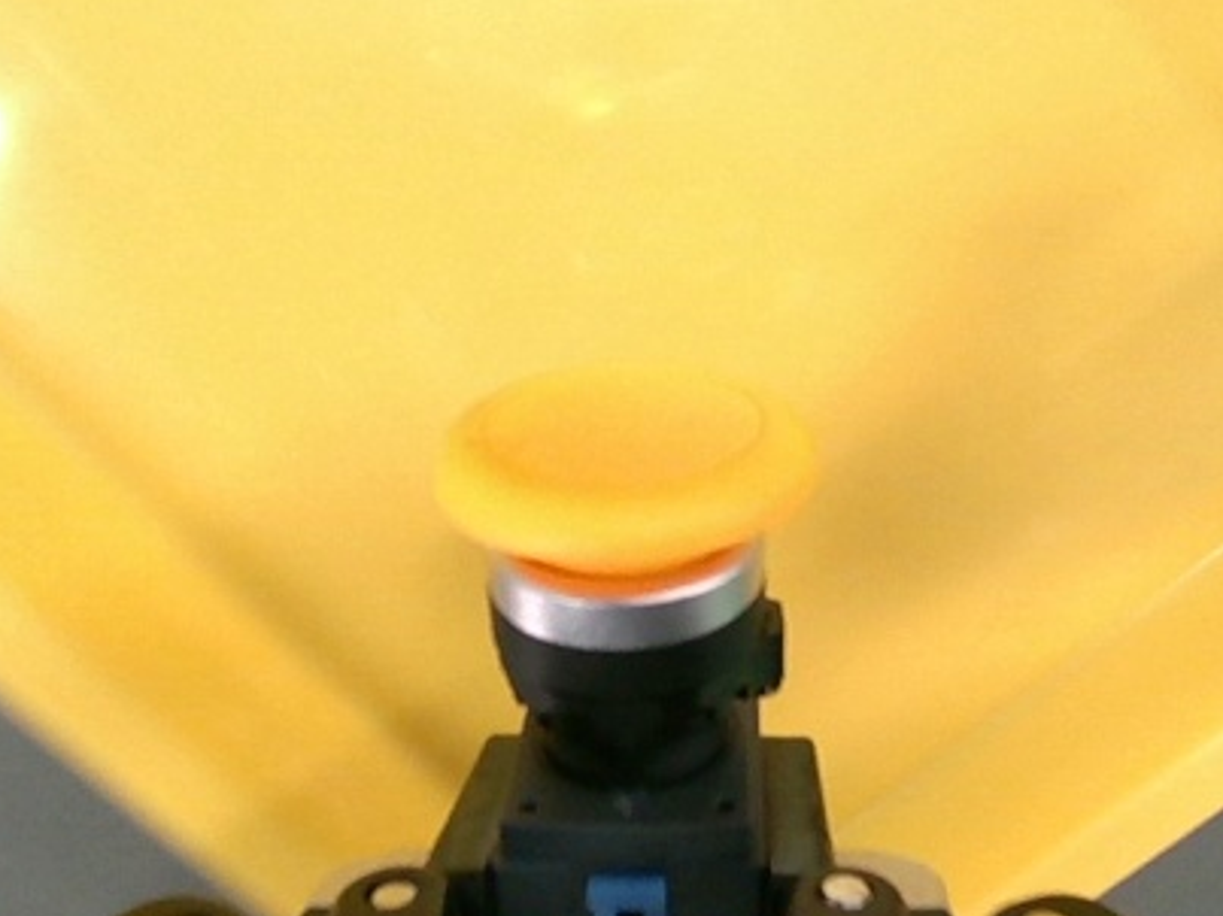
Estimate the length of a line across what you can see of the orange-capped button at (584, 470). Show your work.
Actual size ~ 4.0 cm
Edge pixels: (438, 470), (814, 470)
Apparent size = 814 - 438 = 376 px
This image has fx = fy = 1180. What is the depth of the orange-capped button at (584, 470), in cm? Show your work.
Depth = focal length * actual size / apparent size = 1180 * 4.0 / 376 = 12.6 cm
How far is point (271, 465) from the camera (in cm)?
21.0
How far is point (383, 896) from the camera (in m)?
0.117
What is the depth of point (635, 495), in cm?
11.8
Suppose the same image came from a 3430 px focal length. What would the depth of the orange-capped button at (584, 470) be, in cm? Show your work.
Depth = focal length * actual size / apparent size = 3430 * 4.0 / 376 = 36.5 cm
